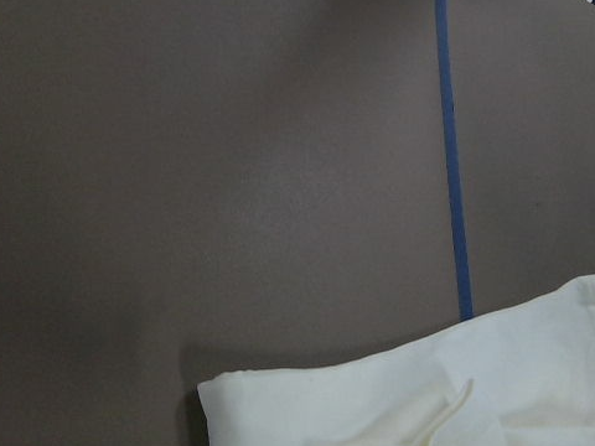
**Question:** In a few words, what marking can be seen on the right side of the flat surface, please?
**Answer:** A thin blue stripe

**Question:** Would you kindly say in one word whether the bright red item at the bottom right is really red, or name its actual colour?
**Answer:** White

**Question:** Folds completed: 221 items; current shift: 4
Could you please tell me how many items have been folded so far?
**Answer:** So far, 221 items have been folded.

**Question:** Compute the depth of the spot at pixel [159, 242] in camera coordinates.
**Answer:** 0.256 meters.

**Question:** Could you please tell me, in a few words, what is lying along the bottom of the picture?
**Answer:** A piece of cloth

